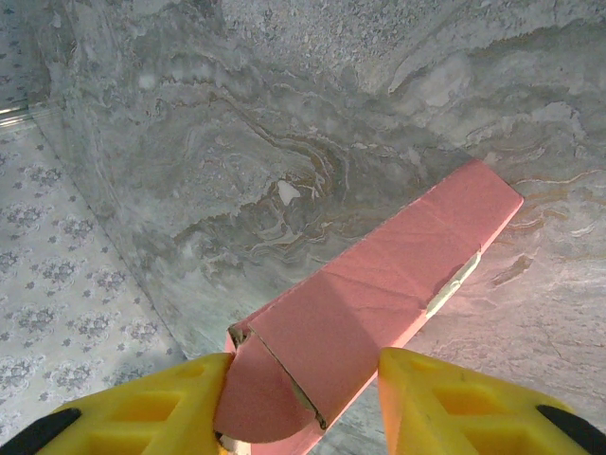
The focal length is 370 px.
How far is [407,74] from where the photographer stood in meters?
0.166

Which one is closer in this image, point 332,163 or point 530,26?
point 530,26

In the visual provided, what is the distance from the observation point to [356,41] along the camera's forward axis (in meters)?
0.175

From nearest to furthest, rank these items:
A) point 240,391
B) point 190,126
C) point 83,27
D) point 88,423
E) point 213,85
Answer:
point 88,423, point 240,391, point 213,85, point 190,126, point 83,27

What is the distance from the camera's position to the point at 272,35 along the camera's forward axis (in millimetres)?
209

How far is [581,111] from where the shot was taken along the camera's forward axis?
129mm

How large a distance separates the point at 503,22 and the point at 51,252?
0.758 m

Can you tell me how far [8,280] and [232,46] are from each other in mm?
627

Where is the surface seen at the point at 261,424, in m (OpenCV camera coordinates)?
(-0.009, 0.042, 0.078)

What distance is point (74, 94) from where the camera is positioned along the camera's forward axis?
0.469m

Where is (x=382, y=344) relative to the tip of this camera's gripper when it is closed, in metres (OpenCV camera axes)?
(0.019, -0.005, 0.002)

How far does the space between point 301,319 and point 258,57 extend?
0.600 feet

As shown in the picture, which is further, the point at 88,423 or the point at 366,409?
the point at 366,409

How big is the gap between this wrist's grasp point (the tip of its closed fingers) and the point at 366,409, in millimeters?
265

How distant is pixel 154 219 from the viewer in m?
0.472

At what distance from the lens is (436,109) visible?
16.4 centimetres

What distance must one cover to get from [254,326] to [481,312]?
152mm

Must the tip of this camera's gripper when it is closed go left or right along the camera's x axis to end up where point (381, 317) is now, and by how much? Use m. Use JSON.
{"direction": "right", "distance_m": 0.020}

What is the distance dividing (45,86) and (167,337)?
1.554 ft

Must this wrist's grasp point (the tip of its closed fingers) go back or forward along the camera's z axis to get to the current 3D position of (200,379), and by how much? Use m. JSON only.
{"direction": "back", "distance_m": 0.017}

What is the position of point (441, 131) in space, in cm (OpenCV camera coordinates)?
(6.2, -4.4, 16.7)

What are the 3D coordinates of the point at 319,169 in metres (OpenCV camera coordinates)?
(0.009, -0.037, 0.231)

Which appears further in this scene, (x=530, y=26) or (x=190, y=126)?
(x=190, y=126)

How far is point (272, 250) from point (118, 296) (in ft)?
1.694

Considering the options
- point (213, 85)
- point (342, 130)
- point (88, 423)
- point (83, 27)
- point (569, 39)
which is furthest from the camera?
point (83, 27)

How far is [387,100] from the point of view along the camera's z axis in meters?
0.178

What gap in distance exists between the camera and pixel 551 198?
5.82 inches
